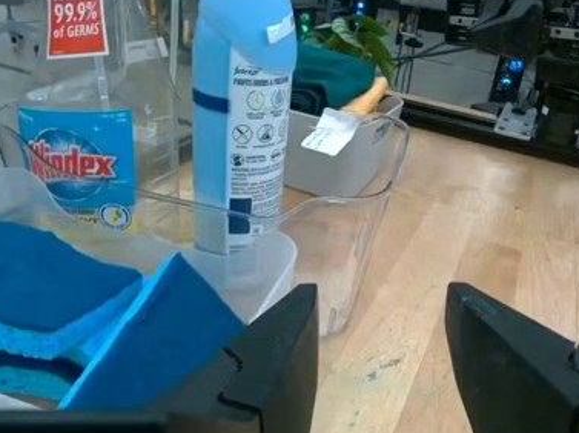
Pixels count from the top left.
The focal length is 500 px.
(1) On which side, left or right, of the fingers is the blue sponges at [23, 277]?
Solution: My answer: left.
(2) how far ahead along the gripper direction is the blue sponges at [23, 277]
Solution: About 109 millimeters.
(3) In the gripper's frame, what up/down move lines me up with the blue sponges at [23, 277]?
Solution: Move 51 millimeters down.
